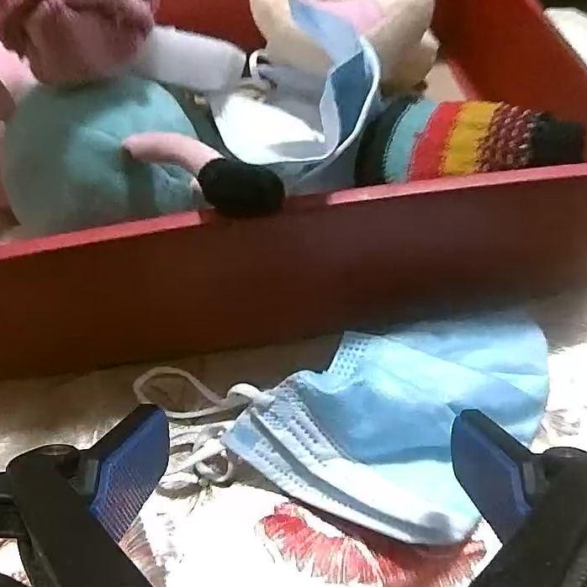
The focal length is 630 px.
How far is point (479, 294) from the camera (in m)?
0.228
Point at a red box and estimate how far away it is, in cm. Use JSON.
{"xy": [182, 283], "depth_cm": 19.6}
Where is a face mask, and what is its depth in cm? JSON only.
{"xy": [355, 439], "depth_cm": 19.5}
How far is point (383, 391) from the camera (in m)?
0.193
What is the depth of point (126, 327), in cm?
20.9
